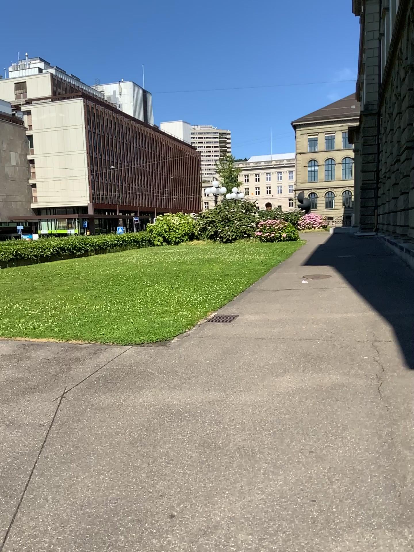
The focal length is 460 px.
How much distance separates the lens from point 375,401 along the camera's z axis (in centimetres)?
353

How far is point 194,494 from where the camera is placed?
8.00 ft

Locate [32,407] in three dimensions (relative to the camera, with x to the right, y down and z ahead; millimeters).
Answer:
(-1376, 1090, 3629)

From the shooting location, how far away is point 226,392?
392cm

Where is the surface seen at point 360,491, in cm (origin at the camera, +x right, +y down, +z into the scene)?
(81, 116, 240)

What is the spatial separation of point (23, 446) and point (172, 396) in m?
1.24

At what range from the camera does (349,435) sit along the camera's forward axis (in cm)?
302

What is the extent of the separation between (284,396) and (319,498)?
1.41 meters

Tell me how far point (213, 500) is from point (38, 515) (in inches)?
35.1

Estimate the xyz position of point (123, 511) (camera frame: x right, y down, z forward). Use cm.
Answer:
(-42, 122, 232)

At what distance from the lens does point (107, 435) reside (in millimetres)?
3186

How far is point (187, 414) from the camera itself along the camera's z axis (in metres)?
3.47

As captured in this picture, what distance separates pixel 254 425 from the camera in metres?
3.26

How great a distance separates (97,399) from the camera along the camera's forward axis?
3.87 m

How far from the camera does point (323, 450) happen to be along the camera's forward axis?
2.85 metres
